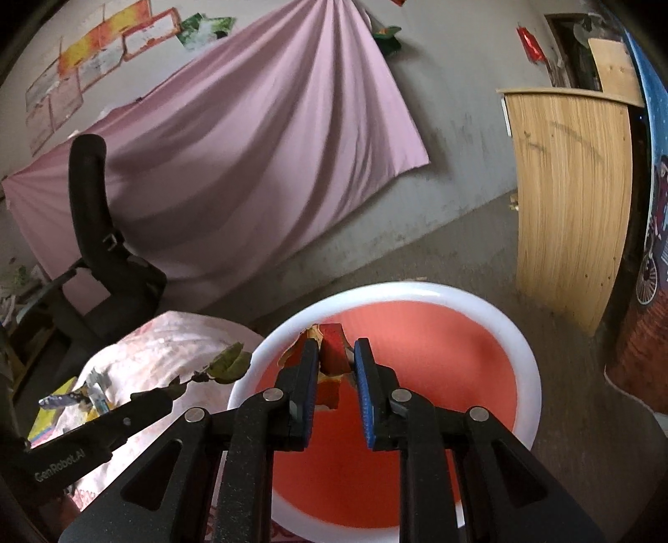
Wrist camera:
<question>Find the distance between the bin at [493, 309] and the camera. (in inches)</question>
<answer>8.6 in</answer>
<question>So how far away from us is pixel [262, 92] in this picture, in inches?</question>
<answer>31.3 in</answer>
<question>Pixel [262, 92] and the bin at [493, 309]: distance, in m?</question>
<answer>1.053 m</answer>
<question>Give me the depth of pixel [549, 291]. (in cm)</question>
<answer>63.5 cm</answer>
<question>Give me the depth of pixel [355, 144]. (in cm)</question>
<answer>98.9 cm</answer>
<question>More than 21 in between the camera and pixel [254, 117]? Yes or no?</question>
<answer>yes</answer>
